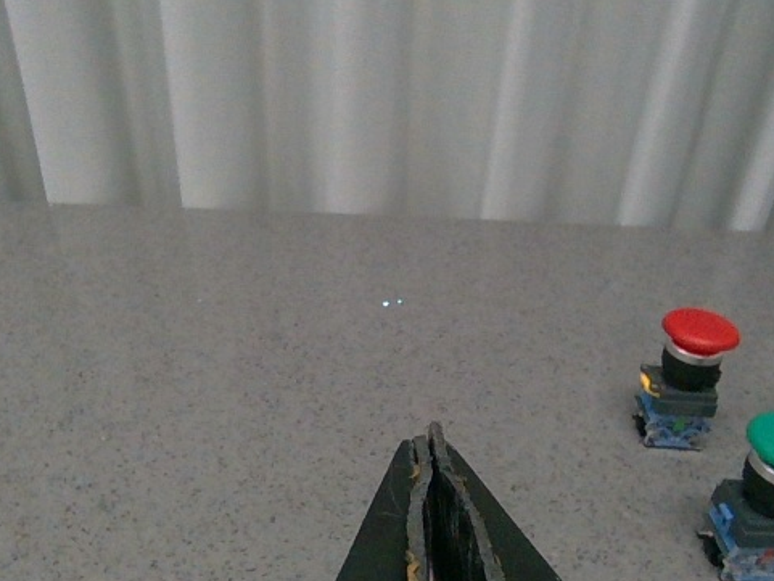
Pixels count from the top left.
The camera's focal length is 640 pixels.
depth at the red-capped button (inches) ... 13.2
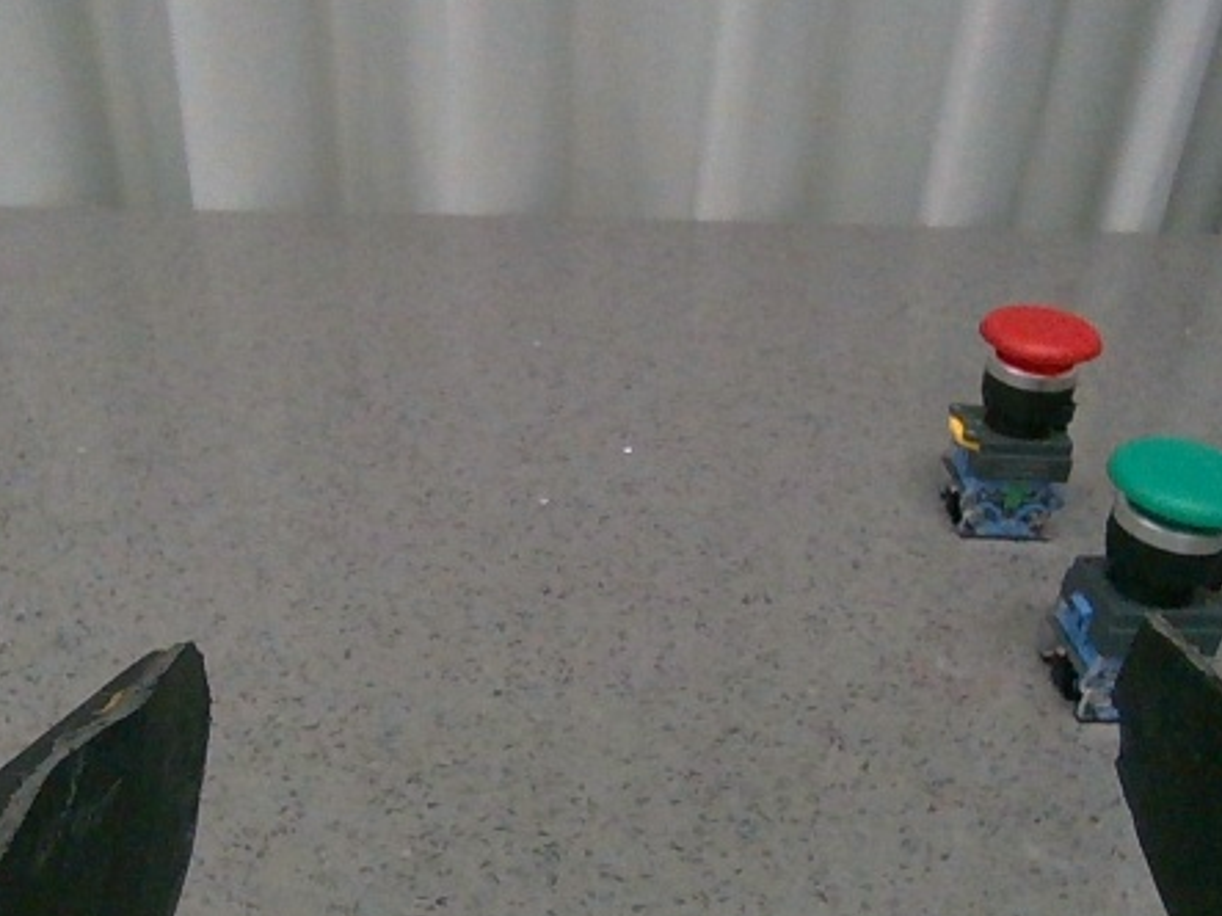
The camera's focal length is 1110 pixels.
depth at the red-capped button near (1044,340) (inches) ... 13.8
